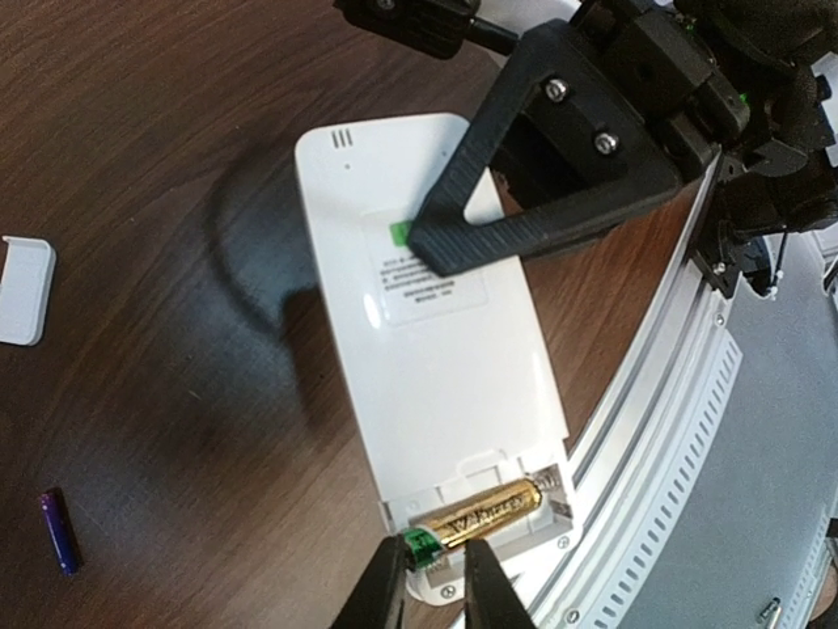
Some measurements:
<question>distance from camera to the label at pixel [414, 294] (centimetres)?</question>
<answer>11.0 cm</answer>
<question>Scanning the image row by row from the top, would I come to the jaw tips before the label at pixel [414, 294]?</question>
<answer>no</answer>
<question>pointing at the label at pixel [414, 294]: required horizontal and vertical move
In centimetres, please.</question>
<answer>left: 0.6 cm / up: 4.9 cm</answer>
